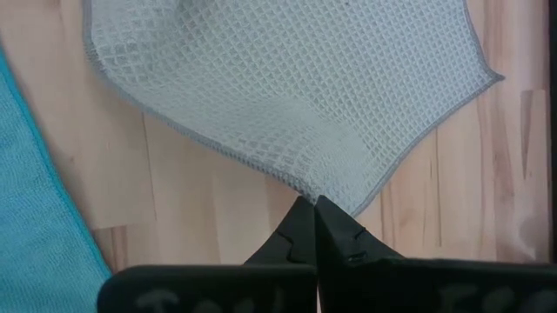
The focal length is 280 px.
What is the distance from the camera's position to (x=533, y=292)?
36mm

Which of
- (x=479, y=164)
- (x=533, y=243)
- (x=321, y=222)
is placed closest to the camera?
(x=321, y=222)

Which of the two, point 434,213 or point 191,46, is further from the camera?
point 434,213

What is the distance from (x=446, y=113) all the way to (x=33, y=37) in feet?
1.152

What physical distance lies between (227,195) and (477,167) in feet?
0.884

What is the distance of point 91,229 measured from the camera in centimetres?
20.1

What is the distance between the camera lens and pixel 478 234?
309mm

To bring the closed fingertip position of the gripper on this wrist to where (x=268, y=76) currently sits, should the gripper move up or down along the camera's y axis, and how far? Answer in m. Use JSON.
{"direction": "up", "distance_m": 0.086}

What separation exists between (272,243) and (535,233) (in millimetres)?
416

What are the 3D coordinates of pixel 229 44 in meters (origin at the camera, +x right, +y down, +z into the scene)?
(-0.039, -0.089, 0.221)

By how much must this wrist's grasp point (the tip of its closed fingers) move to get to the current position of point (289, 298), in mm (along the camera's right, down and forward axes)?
(-9, 0, -73)

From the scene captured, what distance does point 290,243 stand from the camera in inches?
2.68

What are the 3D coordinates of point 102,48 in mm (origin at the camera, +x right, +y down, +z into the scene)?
(-115, -71, 181)

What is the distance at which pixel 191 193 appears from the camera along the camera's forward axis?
0.720 feet

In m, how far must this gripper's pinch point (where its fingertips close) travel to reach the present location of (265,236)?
0.140

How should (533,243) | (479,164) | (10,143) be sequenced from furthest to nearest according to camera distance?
1. (533,243)
2. (479,164)
3. (10,143)

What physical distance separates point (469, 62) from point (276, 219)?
25.5 centimetres

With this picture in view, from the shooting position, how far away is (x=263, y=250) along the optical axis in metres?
0.064

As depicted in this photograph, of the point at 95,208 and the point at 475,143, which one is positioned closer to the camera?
the point at 95,208

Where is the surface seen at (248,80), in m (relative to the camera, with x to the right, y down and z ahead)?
(-0.025, -0.062, 0.226)

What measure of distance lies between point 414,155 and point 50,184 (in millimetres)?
305

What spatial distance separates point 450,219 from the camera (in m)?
0.297

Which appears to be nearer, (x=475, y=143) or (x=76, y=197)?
(x=76, y=197)

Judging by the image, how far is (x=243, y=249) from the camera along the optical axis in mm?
233

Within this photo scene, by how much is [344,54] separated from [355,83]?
27 mm

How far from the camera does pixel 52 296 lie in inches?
7.55

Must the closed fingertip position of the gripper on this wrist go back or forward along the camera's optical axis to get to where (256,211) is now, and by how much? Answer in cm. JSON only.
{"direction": "forward", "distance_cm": 12.6}
